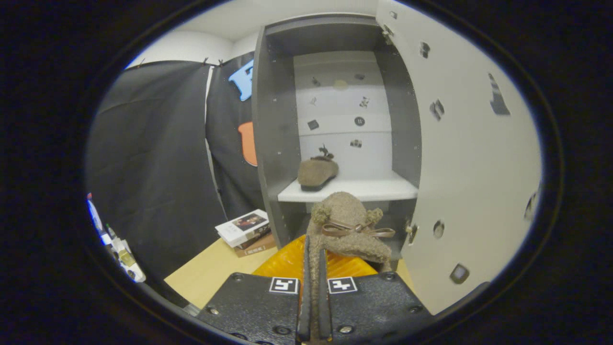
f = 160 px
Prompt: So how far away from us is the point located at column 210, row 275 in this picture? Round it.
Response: 39 cm.

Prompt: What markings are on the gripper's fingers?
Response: Black and white square tags

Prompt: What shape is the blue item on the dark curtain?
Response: It is shaped like a capital letter.

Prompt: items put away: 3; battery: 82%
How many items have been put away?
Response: 3 items

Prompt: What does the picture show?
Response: A gripper holds a fuzzy brown item in front of an open grey cabinet with a brown object on its white shelf.

